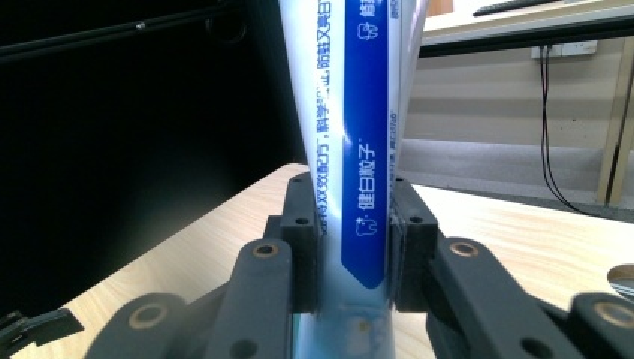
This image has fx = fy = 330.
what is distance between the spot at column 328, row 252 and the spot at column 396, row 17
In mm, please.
Approx. 60 mm
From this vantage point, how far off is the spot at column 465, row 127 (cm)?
Approx. 137.0 cm
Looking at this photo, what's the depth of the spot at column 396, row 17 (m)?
Approx. 0.075 m
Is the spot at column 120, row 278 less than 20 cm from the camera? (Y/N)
N
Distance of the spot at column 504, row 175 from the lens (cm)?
Approx. 136.1 cm
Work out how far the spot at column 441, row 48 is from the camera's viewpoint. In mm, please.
Approx. 929 mm
